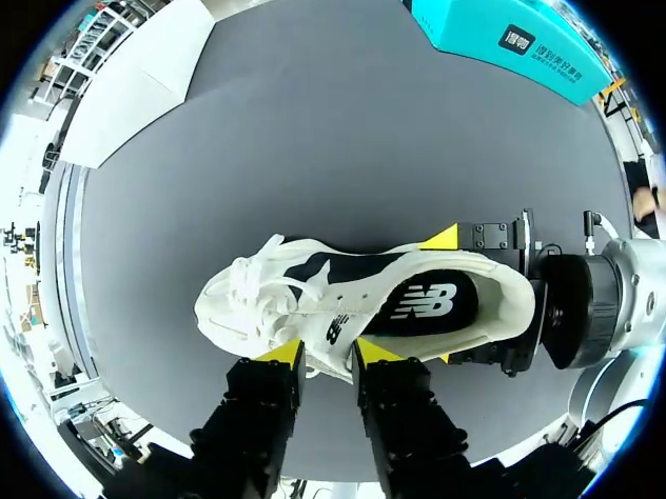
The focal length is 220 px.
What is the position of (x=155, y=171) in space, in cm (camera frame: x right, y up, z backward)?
(-28.3, 12.9, -25.6)

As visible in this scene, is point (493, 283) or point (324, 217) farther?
point (324, 217)

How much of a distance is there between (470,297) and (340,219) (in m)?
0.144

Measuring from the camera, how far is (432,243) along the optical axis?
0.169 meters

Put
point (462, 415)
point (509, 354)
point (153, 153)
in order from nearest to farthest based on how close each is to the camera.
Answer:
point (509, 354), point (462, 415), point (153, 153)

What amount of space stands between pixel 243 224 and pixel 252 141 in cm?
10.3

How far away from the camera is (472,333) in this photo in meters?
0.132

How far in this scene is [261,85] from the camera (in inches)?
9.18

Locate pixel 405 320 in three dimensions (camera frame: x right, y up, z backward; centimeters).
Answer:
(6.0, -5.9, -17.2)

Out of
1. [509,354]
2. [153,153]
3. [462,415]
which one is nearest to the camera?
[509,354]

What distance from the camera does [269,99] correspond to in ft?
0.760

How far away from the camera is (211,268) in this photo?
0.240 metres

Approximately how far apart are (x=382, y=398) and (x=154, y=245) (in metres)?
0.347

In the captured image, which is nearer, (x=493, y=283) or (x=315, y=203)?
(x=493, y=283)

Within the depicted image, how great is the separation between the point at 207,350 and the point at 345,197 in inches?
10.35

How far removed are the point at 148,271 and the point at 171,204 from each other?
4.48 inches

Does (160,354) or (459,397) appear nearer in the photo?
(459,397)

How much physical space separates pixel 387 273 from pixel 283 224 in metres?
0.137

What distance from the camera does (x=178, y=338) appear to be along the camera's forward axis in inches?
9.86

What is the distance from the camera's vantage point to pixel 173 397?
0.259m

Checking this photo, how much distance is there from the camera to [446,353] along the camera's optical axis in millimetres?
129

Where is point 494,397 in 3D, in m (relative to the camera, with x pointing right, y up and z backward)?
(0.230, -0.206, -0.197)

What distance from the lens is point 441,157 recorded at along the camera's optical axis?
0.683 ft
